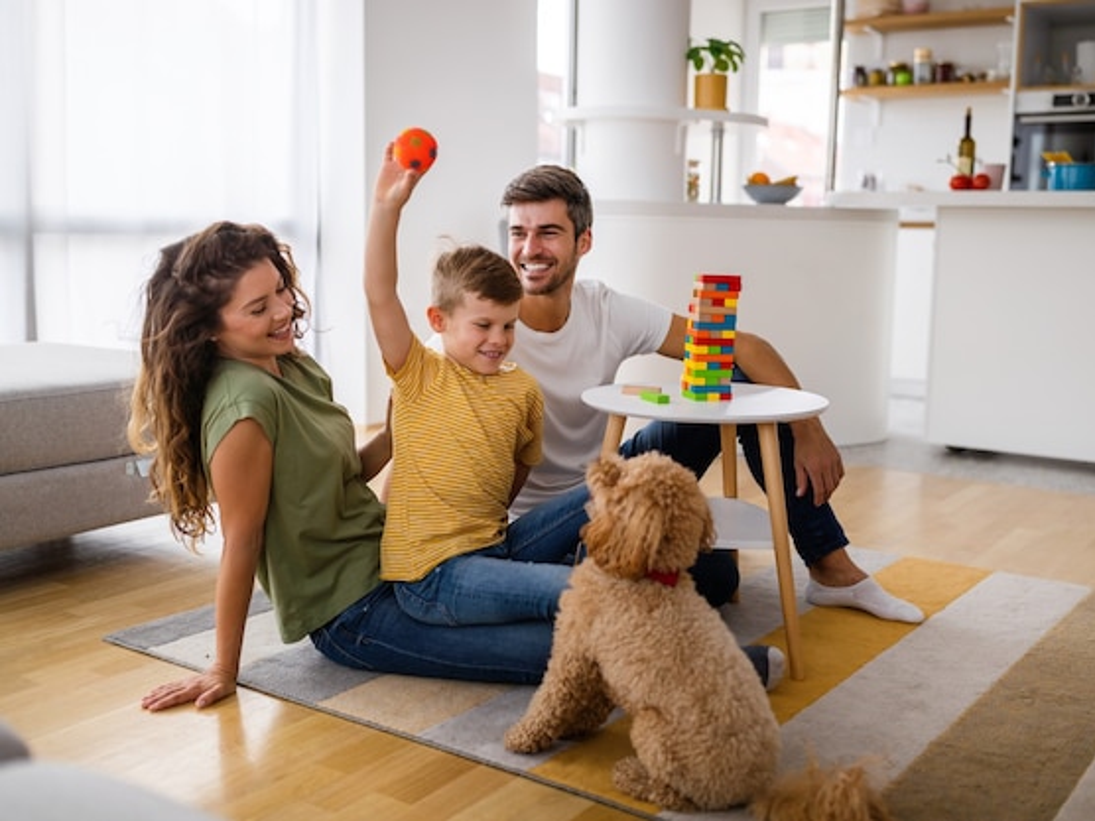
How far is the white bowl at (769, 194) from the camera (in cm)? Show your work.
Opposite edges: (743, 190), (801, 191)
True span ≈ 21.0 cm
Span in the image = sqrt((801 - 743)^2 + (191 - 190)^2) = 58 px
Focal length ≈ 1210 px
Distance from the camera = focal length * true span / span in the image = 1210 * 21.0 / 58 = 438.1 cm
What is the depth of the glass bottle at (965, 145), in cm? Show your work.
Opposite edges: (969, 106), (965, 175)
True span ≈ 27.1 cm
Span in the image = sqrt((969 - 965)^2 + (175 - 106)^2) = 69 px
Distance from the camera = focal length * true span / span in the image = 1210 * 27.1 / 69 = 475.2 cm
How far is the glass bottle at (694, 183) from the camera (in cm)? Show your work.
Opposite edges: (693, 158), (693, 202)
True span ≈ 18.1 cm
Span in the image = 202 - 158 = 44 px
Distance from the camera = focal length * true span / span in the image = 1210 * 18.1 / 44 = 497.8 cm
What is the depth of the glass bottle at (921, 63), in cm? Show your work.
Opposite edges: (923, 47), (923, 84)
True span ≈ 19.6 cm
Span in the image = 84 - 47 = 37 px
Distance from the camera = focal length * true span / span in the image = 1210 * 19.6 / 37 = 641.0 cm
